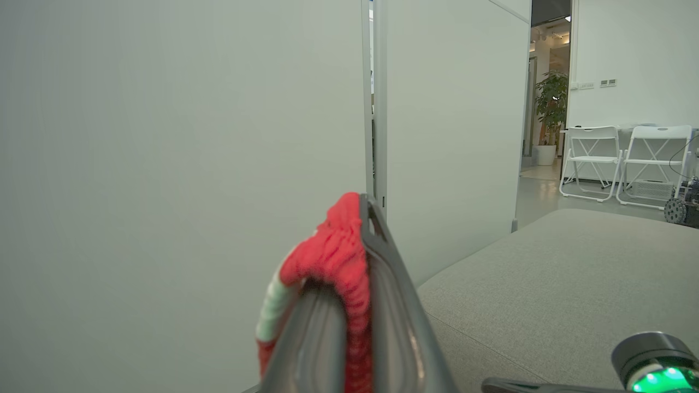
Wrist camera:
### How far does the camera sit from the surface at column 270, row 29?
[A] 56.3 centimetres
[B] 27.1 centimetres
A

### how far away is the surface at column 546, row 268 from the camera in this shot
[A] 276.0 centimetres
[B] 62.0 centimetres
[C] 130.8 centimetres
B

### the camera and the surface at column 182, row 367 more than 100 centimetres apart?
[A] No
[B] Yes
A

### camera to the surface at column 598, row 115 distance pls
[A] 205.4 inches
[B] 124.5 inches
B

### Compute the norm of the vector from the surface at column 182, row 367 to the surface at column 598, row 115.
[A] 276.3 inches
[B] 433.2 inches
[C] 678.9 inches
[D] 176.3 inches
D

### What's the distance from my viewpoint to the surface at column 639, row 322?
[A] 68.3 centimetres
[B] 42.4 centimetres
B

